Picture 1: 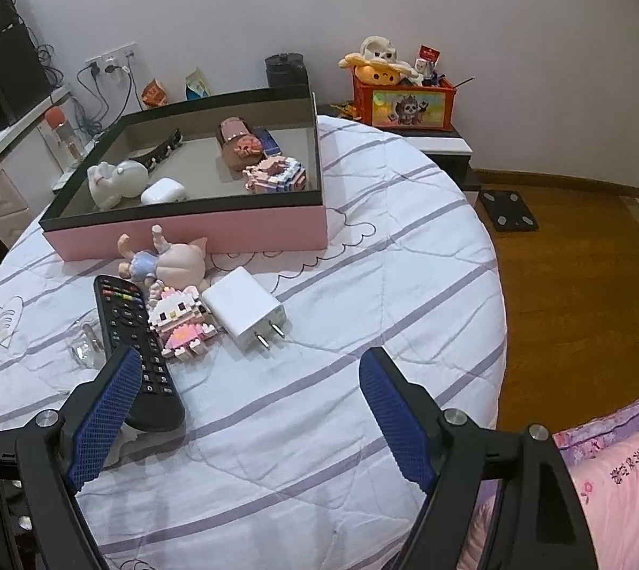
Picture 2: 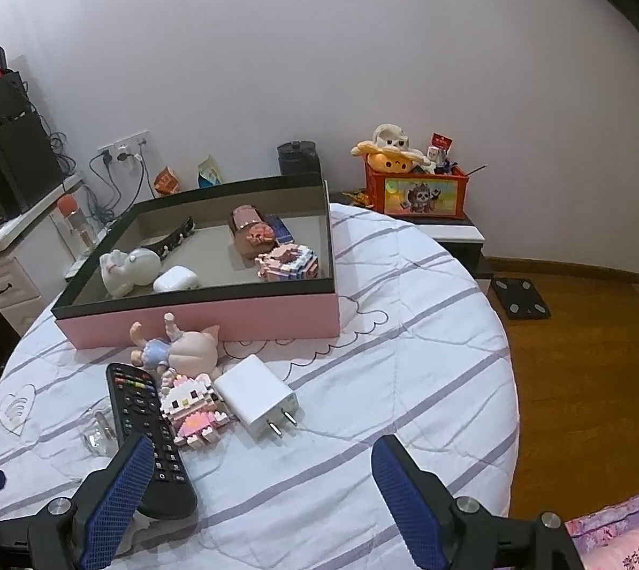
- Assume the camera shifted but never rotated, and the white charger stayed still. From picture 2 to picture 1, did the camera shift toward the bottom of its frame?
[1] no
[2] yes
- [2]
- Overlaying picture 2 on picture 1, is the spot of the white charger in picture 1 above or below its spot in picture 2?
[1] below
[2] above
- [2]
